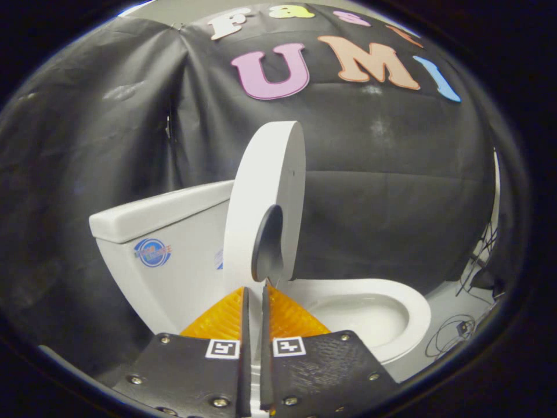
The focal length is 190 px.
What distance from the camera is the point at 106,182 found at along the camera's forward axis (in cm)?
36.2

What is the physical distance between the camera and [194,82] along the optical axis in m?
0.473

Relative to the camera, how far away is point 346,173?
18.70 inches

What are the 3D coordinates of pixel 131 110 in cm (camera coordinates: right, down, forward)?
(-43.5, -36.4, 37.4)

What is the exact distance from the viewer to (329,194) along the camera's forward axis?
506mm

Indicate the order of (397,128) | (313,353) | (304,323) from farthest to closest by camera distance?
1. (397,128)
2. (304,323)
3. (313,353)

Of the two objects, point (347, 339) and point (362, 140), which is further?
point (362, 140)

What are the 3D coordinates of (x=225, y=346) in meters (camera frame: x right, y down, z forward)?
(-0.021, 0.069, 0.060)

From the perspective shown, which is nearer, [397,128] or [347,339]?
[347,339]

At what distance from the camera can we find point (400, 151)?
41.1cm

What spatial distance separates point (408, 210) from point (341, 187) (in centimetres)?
22.0

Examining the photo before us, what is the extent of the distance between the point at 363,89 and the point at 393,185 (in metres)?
0.311

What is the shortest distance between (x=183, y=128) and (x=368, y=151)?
0.570m

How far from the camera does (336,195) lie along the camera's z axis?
0.502 metres

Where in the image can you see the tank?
(170,232)

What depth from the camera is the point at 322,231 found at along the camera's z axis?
54.7 centimetres

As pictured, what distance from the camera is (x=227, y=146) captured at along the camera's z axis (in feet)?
1.740

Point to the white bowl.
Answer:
(390, 313)

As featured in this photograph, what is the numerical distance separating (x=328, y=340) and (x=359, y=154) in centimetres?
48.6
